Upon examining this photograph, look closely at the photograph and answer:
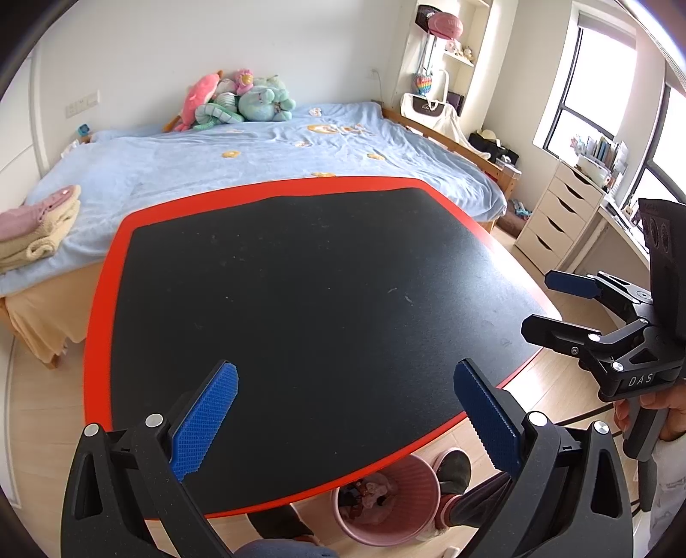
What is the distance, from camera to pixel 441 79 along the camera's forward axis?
1282 millimetres

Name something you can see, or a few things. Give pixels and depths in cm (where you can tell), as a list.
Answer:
- pink bin [422,530]
- blue blanket [257,155]: 74.8 cm

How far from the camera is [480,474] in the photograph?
559 millimetres

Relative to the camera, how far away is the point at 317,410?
22.5cm

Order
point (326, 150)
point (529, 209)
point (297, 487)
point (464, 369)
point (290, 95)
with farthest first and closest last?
point (529, 209) > point (290, 95) > point (326, 150) > point (297, 487) > point (464, 369)

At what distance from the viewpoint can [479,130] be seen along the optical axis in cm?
171.6

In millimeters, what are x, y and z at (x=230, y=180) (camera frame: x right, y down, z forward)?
(-302, -288, 597)

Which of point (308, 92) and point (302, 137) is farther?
point (308, 92)

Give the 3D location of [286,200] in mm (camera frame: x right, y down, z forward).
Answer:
(-108, -163, 451)

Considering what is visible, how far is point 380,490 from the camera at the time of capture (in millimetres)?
503

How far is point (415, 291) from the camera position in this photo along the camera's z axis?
35.0cm

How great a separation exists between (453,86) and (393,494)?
2375 mm

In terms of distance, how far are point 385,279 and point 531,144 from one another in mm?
2159

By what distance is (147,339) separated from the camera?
0.232 m

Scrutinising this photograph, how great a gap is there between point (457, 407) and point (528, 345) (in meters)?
0.169

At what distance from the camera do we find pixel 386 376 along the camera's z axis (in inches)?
10.24

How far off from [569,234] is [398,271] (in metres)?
1.405

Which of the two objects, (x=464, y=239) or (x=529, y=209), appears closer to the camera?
(x=464, y=239)
